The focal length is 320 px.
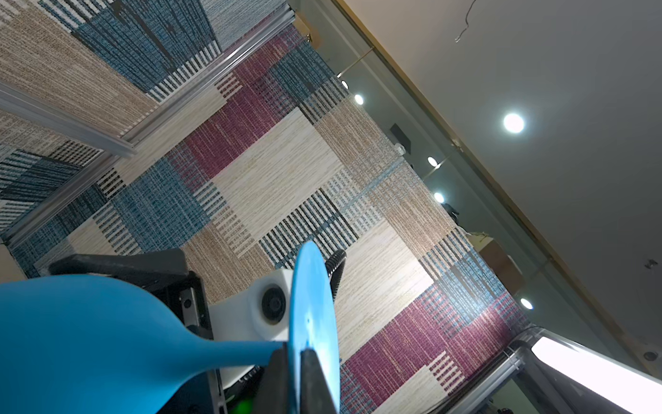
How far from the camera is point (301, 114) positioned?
2.802ft

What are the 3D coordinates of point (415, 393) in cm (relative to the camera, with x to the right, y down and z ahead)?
(20.8, 43.9, 86.6)

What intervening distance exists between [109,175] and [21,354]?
2.948 feet

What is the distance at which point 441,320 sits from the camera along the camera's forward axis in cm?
87.2

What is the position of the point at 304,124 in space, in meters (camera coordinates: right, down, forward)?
(-0.078, -0.212, 0.853)

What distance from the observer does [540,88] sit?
184.7 centimetres

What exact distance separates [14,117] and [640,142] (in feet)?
7.656

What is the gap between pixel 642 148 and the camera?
1677mm

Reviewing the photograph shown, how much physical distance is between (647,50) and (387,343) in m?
1.536

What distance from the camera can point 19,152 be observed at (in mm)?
590

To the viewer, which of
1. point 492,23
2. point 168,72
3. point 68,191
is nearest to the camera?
point 168,72

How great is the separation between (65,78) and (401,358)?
3.089 feet

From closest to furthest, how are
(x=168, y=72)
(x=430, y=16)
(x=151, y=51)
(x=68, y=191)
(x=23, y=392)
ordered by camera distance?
(x=23, y=392)
(x=151, y=51)
(x=168, y=72)
(x=68, y=191)
(x=430, y=16)

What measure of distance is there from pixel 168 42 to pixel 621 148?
2112mm

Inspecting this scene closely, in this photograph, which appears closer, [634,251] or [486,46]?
[486,46]

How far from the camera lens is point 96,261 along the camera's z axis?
157mm

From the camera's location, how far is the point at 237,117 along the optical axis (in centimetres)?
84.7

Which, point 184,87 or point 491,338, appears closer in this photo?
point 184,87

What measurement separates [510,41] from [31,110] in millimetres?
2076

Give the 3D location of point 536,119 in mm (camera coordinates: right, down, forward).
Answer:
(1202, -494, 2008)

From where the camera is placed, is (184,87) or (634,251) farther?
(634,251)

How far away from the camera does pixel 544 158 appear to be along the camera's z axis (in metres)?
2.155

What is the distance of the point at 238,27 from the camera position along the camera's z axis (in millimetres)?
769
